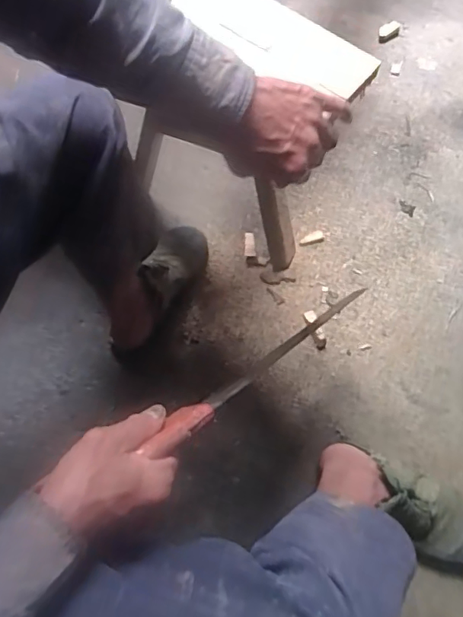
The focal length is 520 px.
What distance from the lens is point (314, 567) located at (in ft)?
1.443

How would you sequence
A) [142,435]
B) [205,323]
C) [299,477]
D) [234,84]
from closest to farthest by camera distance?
[234,84] → [142,435] → [299,477] → [205,323]

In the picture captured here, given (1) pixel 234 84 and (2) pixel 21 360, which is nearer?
(1) pixel 234 84

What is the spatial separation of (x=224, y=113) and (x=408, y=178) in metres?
0.724

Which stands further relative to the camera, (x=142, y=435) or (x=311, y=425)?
(x=311, y=425)

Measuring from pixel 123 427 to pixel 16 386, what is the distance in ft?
1.708

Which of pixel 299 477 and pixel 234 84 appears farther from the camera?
pixel 299 477

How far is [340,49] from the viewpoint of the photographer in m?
0.503

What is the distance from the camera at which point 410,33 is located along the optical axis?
3.770ft

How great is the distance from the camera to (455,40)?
1.140 metres

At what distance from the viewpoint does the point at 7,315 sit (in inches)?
35.27

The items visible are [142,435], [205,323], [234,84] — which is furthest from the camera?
[205,323]

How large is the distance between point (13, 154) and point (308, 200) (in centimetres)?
65.7

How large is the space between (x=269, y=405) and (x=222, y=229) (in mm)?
332

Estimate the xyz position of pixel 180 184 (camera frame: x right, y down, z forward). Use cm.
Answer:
(-10.3, -25.2, 101.0)

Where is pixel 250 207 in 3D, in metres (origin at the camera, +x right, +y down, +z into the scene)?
(0.037, -0.202, 0.990)

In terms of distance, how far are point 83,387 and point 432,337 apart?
23.19 inches

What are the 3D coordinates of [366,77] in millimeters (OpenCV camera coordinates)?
(137, -236, 499)

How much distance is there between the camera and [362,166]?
40.35 inches

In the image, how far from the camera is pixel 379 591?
0.483 m

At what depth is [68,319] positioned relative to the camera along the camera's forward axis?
0.908m

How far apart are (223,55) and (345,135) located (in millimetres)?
744

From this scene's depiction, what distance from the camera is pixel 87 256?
605 millimetres
